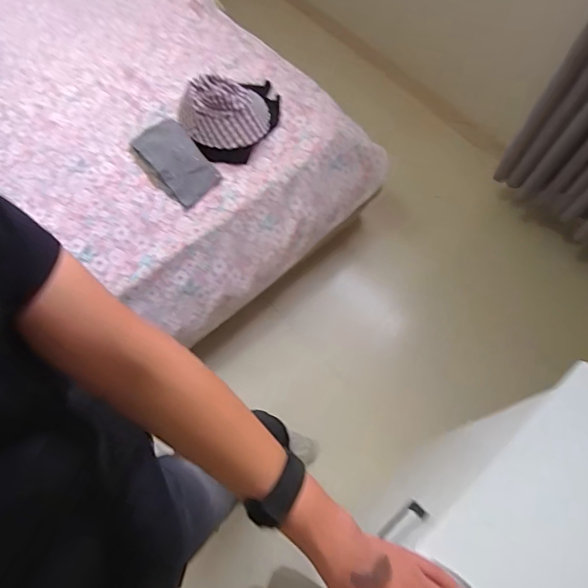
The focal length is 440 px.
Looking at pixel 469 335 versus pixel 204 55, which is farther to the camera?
pixel 469 335

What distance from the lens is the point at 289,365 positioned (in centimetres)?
175.2

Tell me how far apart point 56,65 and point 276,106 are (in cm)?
80.1

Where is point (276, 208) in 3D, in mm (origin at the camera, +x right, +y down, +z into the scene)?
(-55, -267, 1364)

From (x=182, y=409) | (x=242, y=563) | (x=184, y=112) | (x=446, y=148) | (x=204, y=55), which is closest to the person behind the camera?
(x=182, y=409)

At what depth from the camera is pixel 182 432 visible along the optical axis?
362mm

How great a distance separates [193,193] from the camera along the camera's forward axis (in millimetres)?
1303

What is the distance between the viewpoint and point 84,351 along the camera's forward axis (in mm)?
330

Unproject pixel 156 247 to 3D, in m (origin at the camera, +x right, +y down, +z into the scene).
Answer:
(-0.393, -0.131, 1.247)

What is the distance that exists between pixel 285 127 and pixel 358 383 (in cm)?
98.0

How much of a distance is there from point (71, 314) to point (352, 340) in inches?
60.56

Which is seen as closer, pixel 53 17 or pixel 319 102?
pixel 319 102

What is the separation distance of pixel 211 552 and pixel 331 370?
766 mm

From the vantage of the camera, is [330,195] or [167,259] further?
[330,195]

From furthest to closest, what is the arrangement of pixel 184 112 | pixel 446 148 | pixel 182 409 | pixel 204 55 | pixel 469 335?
pixel 446 148
pixel 469 335
pixel 204 55
pixel 184 112
pixel 182 409

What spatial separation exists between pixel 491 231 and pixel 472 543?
5.058 feet

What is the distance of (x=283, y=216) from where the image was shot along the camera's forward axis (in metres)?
1.383

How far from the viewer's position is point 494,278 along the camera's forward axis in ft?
5.914

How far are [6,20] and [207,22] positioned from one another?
0.756m

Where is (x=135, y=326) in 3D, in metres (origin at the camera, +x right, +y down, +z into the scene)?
(-0.127, 0.026, 0.350)

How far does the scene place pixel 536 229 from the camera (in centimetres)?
177.2

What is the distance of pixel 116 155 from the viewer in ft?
4.460

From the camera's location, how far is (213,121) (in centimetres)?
131.9
